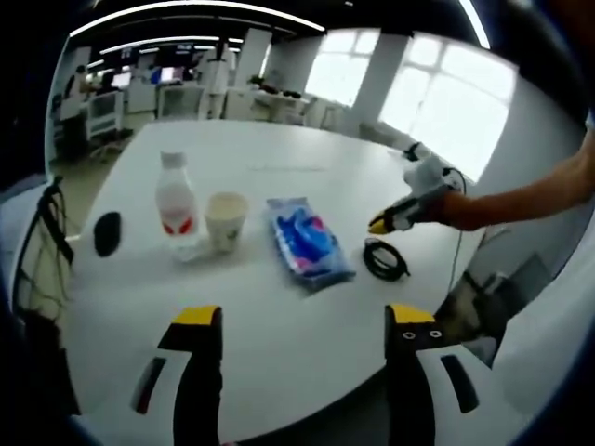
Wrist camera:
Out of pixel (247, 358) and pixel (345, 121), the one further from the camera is pixel (345, 121).
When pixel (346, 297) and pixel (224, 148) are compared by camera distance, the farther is pixel (224, 148).
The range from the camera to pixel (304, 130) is 1.123m.
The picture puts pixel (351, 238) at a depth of 0.441m.
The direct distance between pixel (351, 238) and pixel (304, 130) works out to 0.916m.
